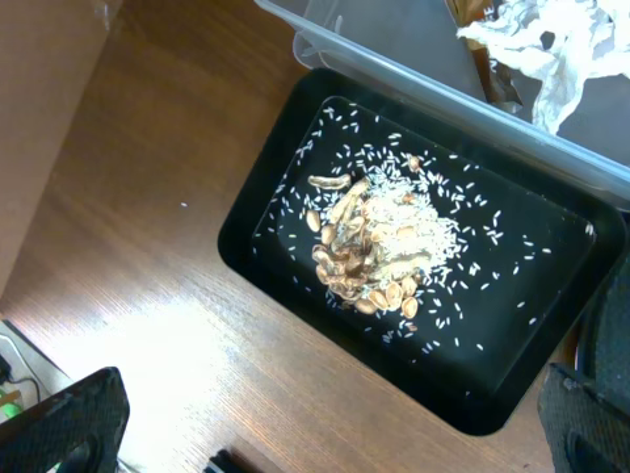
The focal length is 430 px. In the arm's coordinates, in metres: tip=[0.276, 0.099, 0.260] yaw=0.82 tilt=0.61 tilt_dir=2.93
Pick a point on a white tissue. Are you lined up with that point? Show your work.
White tissue: pixel (612, 33)
Going straight down, the gripper lands at: (446, 297)
Error right in the picture ≈ 0.112 m
Error up in the picture ≈ 0.179 m
Picture right, in the arm's axes = (cos(yaw), sin(yaw)) = (cos(0.82), sin(0.82)) = (0.682, 0.731)
Picture up, in the arm's axes = (-sin(yaw), cos(yaw)) = (-0.731, 0.682)
Move = error right × picture right + error up × picture up = 0.112 × (0.682, 0.731) + 0.179 × (-0.731, 0.682) = (-0.054, 0.204) m
New position = tip + move = (0.276, 0.099) + (-0.054, 0.204) = (0.222, 0.303) m
Length of the move = √((-0.054)² + 0.204²) = 0.211 m
Lined up (within 0.02 m)? 0.211 ≥ 0.02, so no
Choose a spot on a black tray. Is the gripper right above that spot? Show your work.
Black tray: pixel (469, 380)
Going straight down, the gripper lands at: (446, 297)
Error right in the picture ≈ 0.018 m
Error up in the picture ≈ -0.066 m
Picture right, in the arm's axes = (cos(yaw), sin(yaw)) = (cos(0.82), sin(0.82)) = (0.682, 0.731)
Picture up, in the arm's axes = (-sin(yaw), cos(yaw)) = (-0.731, 0.682)
Move = error right × picture right + error up × picture up = 0.018 × (0.682, 0.731) + (-0.066) × (-0.731, 0.682) = (0.061, -0.032) m
New position = tip + move = (0.276, 0.099) + (0.061, -0.032) = (0.337, 0.067) m
Length of the move = √(0.061² + (-0.032)²) = 0.069 m
Lined up (within 0.02 m)? 0.069 ≥ 0.02, so no
